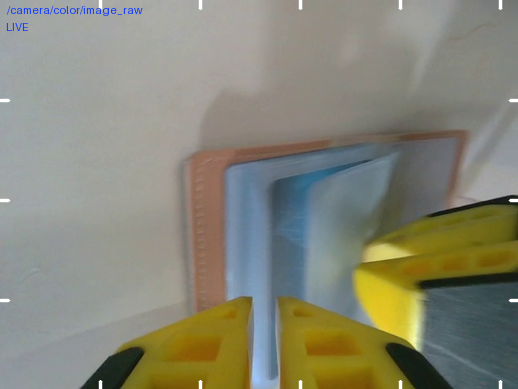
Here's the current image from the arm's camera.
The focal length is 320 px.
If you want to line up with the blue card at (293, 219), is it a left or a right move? right
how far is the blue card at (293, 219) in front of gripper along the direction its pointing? ~3.2 centimetres
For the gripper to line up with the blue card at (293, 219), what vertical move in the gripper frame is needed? up by 1.3 centimetres
